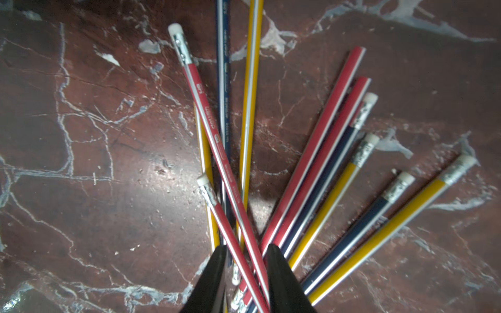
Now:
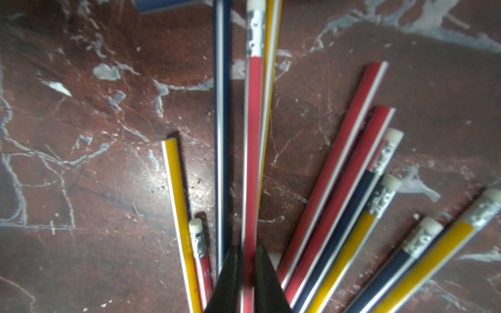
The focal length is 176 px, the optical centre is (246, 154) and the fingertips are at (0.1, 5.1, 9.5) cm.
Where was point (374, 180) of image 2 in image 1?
[353, 133]
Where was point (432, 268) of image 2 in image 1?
[408, 216]
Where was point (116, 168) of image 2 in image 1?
[152, 127]
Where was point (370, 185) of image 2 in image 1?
[350, 137]
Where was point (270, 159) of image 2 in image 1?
[277, 121]
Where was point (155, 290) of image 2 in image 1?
[177, 235]
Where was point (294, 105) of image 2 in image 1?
[298, 76]
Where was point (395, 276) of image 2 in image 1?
[375, 219]
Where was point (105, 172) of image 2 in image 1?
[142, 130]
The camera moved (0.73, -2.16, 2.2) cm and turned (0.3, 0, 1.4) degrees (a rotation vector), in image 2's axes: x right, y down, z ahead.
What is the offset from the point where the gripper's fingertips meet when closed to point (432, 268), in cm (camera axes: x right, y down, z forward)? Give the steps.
In image 1: (408, 216)
Lens distortion: small
Corrected for the turn = (408, 216) rotated by (-0.3, 0, -1.4) degrees = (410, 213)
Shift in y = 213 - 268 = -55 px
Pixels from centre = 213 - 154 = 59 px
Depth = (focal length * move down - pixels from centre * move ahead) / shift = (176 * (-2.16) - 59 * 2.2) / (-55) = (-380.16 - 129.8) / (-55) = -509.96 / (-55) = 9.3 cm
Right of the camera ≈ 9.8 cm
Down from the camera ≈ 5.6 cm
From the fingertips = (right, down, depth) - fingertips = (9.8, 5.6, 9.3) - (0.1, 5.1, 9.5) = (9.7, 0.5, -0.2) cm
Between the fingers? no
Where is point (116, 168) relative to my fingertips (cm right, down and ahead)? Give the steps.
In image 1: (152, 127)
Lens distortion: small, but non-square pixels can throw off triangulation
Estimated depth ≈ 9.5 cm
Right of the camera = (x - centre x) * depth / focal length = (116 - 246) * 9.5 / 176 = -7.0 cm
Down from the camera = (y - centre y) * depth / focal length = (168 - 154) * 9.5 / 176 = 0.8 cm
From the fingertips = (right, down, depth) - fingertips = (-7.0, 0.8, 9.5) - (0.1, 5.1, 9.5) = (-7.1, -4.3, 0.0) cm
Between the fingers? no
